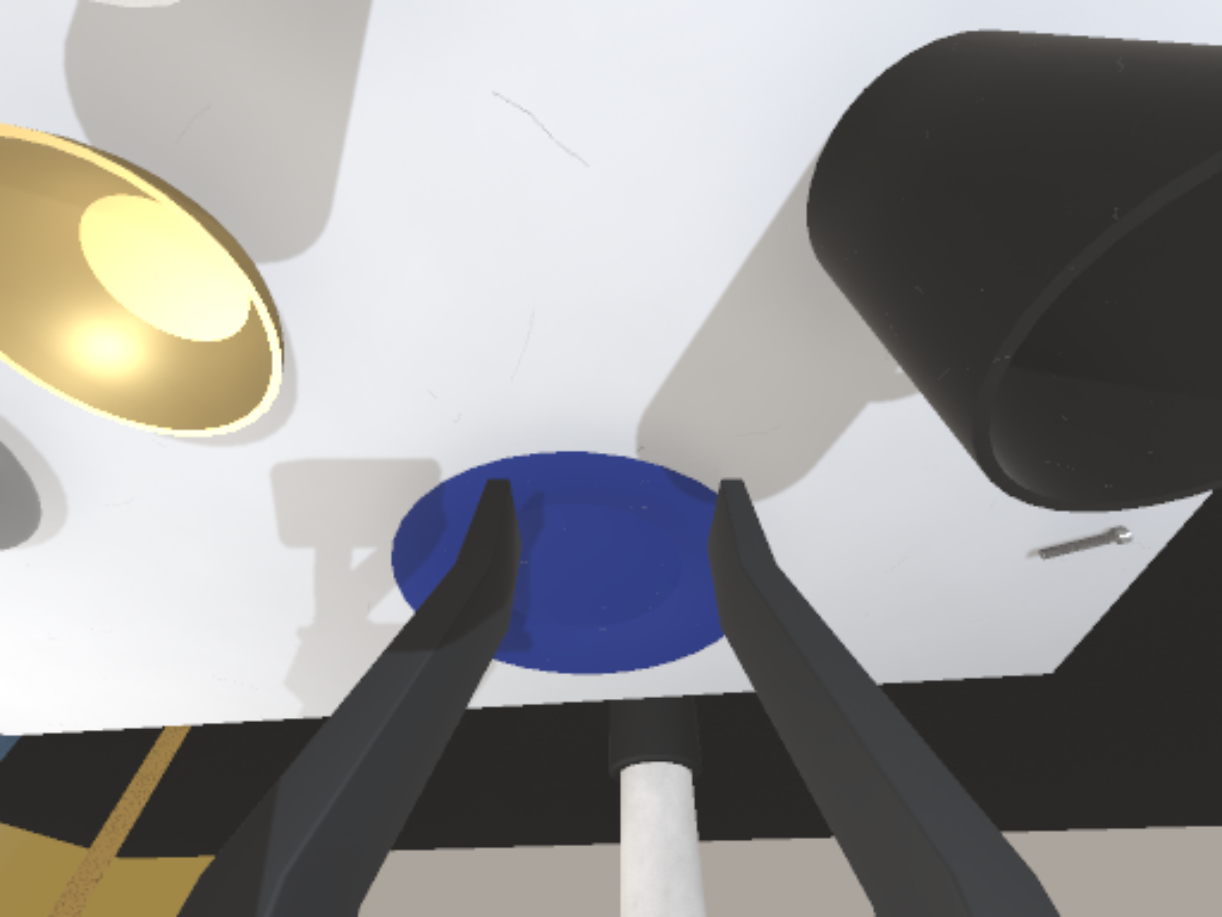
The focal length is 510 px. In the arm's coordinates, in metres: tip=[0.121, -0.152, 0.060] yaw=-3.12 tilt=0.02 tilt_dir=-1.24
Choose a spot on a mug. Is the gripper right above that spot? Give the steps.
Mug: pixel (1008, 220)
Where the gripper would land: (615, 286)
Offset right in the image ≈ 0.067 m
Offset up in the image ≈ 0.052 m
Image right, in the arm's axes = (cos(yaw), sin(yaw)) = (cos(-3.12), sin(-3.12)) = (-1.000, -0.022)
Image up, in the arm's axes = (-sin(yaw), cos(yaw)) = (0.022, -1.000)
Move = offset right × image right + offset up × image up = 0.067 × (-1.000, -0.022) + 0.052 × (0.022, -1.000) = (-0.066, -0.053) m
Goal = tip + move = (0.121, -0.152) + (-0.066, -0.053) = (0.055, -0.205) m
Length of the move = √((-0.066)² + (-0.053)²) = 0.085 m
Lined up (within 0.02 m)? 0.085 ≥ 0.02, so no
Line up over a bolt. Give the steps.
Bolt: pixel (1094, 540)
Where the gripper would land: (615, 286)
Offset right in the image ≈ 0.263 m
Offset up in the image ≈ -0.139 m
Image right, in the arm's axes = (cos(yaw), sin(yaw)) = (cos(-3.12), sin(-3.12)) = (-1.000, -0.022)
Image up, in the arm's axes = (-sin(yaw), cos(yaw)) = (0.022, -1.000)
Move = offset right × image right + offset up × image up = 0.263 × (-1.000, -0.022) + (-0.139) × (0.022, -1.000) = (-0.266, 0.133) m
Goal = tip + move = (0.121, -0.152) + (-0.266, 0.133) = (-0.145, -0.019) m
Length of the move = √((-0.266)² + 0.133²) = 0.297 m
Lined up before moving (within 0.02 m)? 0.297 ≥ 0.02, so no
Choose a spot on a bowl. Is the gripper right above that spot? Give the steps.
Bowl: pixel (130, 292)
Where the gripper would land: (615, 286)
Offset right in the image ≈ -0.181 m
Offset up in the image ≈ -0.002 m
Image right, in the arm's axes = (cos(yaw), sin(yaw)) = (cos(-3.12), sin(-3.12)) = (-1.000, -0.022)
Image up, in the arm's axes = (-sin(yaw), cos(yaw)) = (0.022, -1.000)
Move = offset right × image right + offset up × image up = -0.181 × (-1.000, -0.022) + (-0.002) × (0.022, -1.000) = (0.181, 0.006) m
Goal = tip + move = (0.121, -0.152) + (0.181, 0.006) = (0.302, -0.146) m
Length of the move = √(0.181² + 0.006²) = 0.181 m
Lined up (within 0.02 m)? 0.181 ≥ 0.02, so no
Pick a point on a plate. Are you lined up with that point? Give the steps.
Plate: pixel (581, 559)
Where the gripper would land: (615, 286)
Offset right in the image ≈ -0.018 m
Offset up in the image ≈ -0.162 m
Image right, in the arm's axes = (cos(yaw), sin(yaw)) = (cos(-3.12), sin(-3.12)) = (-1.000, -0.022)
Image up, in the arm's axes = (-sin(yaw), cos(yaw)) = (0.022, -1.000)
Move = offset right × image right + offset up × image up = -0.018 × (-1.000, -0.022) + (-0.162) × (0.022, -1.000) = (0.014, 0.162) m
Goal = tip + move = (0.121, -0.152) + (0.014, 0.162) = (0.135, 0.010) m
Length of the move = √(0.014² + 0.162²) = 0.163 m
Lined up (within 0.02 m)? 0.163 ≥ 0.02, so no
